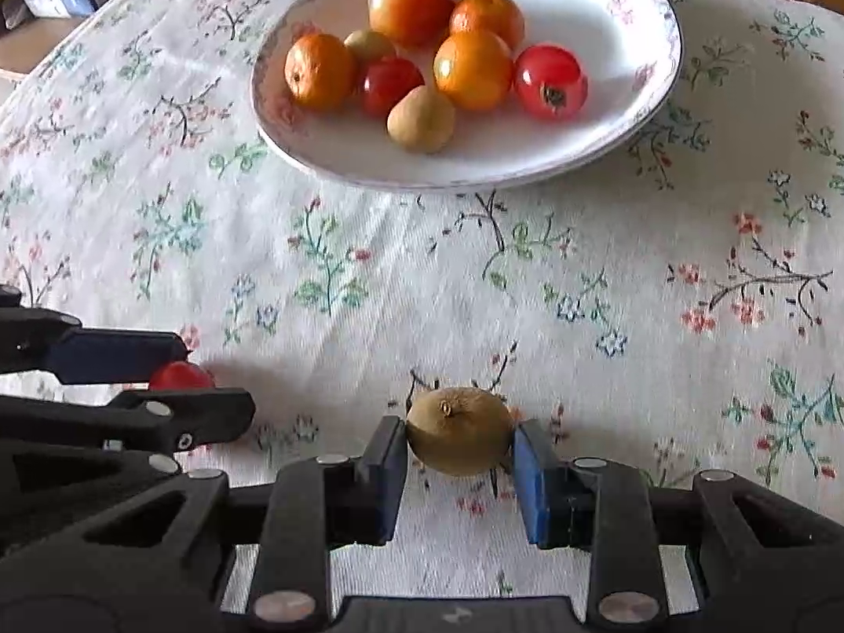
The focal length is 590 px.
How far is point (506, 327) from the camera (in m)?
0.197
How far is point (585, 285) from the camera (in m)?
0.199
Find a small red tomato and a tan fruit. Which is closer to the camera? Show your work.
Small red tomato: pixel (549, 73), depth ≈ 20.7 cm
Tan fruit: pixel (457, 427), depth ≈ 13.6 cm
Compare the depths: 13.6 < 20.7
Closer to the camera: tan fruit
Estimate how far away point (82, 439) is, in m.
0.112
